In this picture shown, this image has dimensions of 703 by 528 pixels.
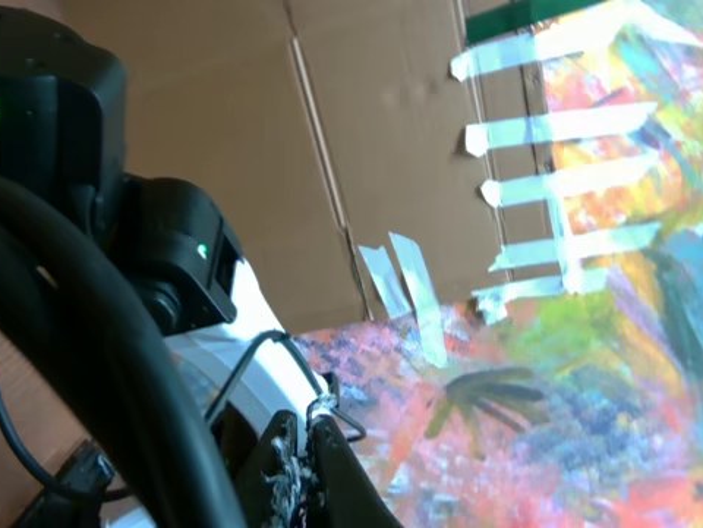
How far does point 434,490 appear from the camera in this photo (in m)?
1.21

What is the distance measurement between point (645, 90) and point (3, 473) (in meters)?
1.19

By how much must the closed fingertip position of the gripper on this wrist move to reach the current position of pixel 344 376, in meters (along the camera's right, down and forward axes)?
(-0.008, 0.229, 1.027)

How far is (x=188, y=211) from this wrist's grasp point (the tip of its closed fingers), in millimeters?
196

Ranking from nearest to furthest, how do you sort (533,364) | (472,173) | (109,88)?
(109,88)
(472,173)
(533,364)

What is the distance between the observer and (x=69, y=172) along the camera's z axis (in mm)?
207

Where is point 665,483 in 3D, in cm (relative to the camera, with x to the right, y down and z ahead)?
(72.9, 51.2, 117.2)

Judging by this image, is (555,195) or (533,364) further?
(533,364)

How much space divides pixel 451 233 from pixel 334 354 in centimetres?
37.9

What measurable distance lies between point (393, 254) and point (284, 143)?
32.1cm

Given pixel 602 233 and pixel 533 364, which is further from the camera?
pixel 533 364

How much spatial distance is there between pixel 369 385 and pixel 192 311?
91.5 centimetres

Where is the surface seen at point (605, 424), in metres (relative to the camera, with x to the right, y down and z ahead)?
(0.575, 0.366, 1.134)

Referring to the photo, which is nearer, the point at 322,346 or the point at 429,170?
the point at 429,170

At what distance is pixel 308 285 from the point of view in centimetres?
104.6

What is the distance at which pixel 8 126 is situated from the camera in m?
0.18

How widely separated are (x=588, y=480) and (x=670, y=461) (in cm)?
18.1

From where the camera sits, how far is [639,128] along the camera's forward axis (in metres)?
0.94

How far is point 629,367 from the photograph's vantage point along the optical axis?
1089mm

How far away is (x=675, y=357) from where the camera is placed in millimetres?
1077

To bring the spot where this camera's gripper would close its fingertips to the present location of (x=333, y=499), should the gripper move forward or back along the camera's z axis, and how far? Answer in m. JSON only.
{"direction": "back", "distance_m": 0.035}

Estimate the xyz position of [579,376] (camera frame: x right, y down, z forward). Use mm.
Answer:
(501, 249, 1100)

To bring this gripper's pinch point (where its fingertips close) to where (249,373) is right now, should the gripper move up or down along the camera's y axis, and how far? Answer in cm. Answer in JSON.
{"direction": "down", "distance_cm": 4.3}

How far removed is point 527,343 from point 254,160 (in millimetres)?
710

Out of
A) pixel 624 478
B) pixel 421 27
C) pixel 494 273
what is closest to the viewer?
pixel 421 27

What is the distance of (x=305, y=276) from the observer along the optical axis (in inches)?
40.94

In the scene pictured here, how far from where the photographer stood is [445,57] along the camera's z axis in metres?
0.90
